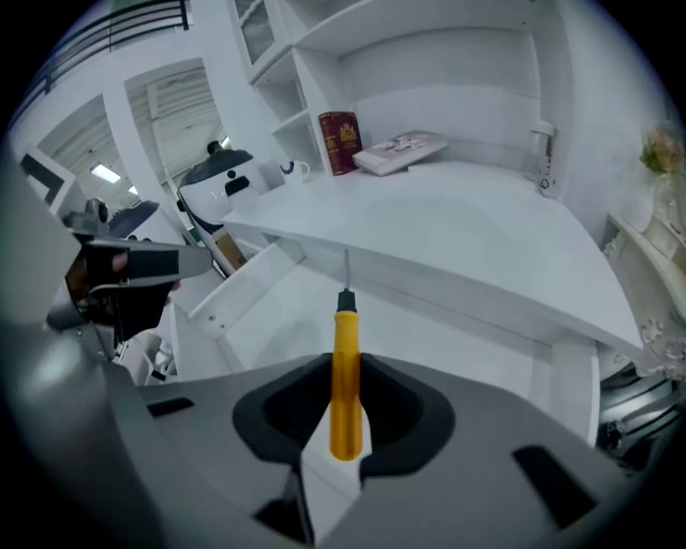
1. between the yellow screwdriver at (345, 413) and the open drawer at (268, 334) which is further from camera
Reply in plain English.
The farther one is the open drawer.
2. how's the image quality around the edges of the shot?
dark corners with strong fisheye distortion
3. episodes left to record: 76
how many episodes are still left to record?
there are 76 episodes left to record.
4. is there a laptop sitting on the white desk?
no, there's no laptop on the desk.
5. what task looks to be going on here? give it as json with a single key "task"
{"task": "putting a screwdriver into or taking it out of an open drawer"}
